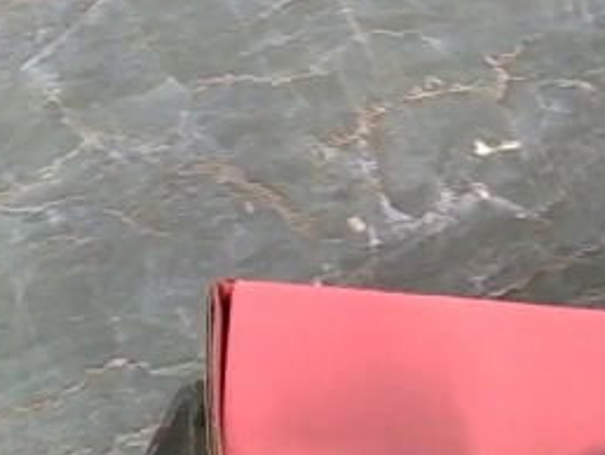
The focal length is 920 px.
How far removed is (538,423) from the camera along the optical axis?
105mm

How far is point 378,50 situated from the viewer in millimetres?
208

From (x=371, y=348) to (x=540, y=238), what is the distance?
98 millimetres

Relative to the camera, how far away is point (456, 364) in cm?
10.7

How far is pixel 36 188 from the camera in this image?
204 mm

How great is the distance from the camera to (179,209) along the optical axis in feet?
0.658

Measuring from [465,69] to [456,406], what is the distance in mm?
116

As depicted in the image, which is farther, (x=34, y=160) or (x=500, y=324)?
(x=34, y=160)

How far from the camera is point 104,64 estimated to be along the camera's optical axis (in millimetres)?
210

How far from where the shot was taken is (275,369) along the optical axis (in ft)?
0.347

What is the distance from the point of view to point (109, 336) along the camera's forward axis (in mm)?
194

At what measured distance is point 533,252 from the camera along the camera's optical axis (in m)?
0.194

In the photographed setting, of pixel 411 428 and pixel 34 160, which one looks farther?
pixel 34 160

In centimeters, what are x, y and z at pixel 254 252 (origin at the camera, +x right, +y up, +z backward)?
(-1.1, -0.5, -19.7)

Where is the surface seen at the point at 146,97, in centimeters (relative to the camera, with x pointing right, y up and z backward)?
(-3.5, 2.9, -20.8)

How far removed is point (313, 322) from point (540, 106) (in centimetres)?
11.3

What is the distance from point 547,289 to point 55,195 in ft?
0.354

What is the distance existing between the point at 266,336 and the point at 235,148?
102 millimetres

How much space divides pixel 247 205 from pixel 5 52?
6.8 cm

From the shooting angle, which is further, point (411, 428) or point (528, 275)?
point (528, 275)

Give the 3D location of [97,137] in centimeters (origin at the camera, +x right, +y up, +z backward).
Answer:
(-4.6, 2.0, -20.6)
